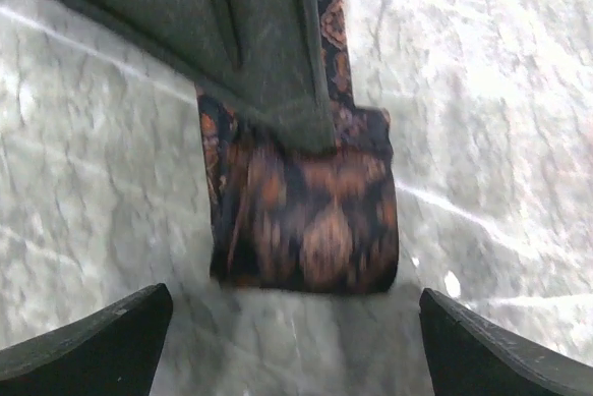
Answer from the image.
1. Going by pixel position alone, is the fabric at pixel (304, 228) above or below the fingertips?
Above
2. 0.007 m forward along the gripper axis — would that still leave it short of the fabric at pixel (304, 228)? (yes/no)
Yes
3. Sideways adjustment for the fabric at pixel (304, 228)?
Right by 0.004 m
